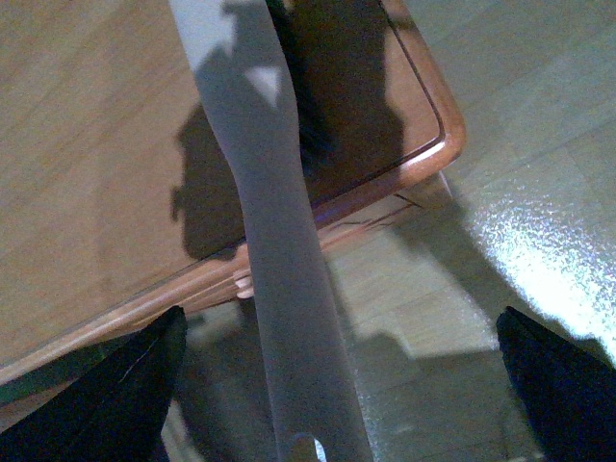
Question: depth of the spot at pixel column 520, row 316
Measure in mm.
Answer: 93

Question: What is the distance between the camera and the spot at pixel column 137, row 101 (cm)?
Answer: 24.7

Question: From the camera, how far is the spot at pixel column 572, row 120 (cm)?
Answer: 59.7

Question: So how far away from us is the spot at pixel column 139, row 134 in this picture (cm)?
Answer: 24.6

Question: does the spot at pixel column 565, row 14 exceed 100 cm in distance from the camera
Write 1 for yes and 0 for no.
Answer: 0

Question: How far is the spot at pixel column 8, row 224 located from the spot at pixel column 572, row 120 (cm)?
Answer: 73.8

